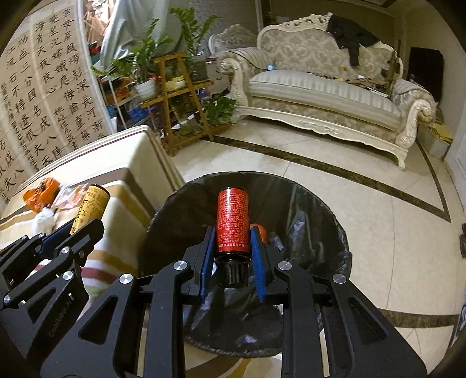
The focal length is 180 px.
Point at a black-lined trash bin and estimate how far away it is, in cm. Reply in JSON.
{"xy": [232, 324], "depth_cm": 16.7}
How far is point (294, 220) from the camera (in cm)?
26.1
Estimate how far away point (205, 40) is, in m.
2.120
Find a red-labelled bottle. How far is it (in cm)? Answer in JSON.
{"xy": [233, 255], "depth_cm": 10.2}
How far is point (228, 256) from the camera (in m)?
0.103
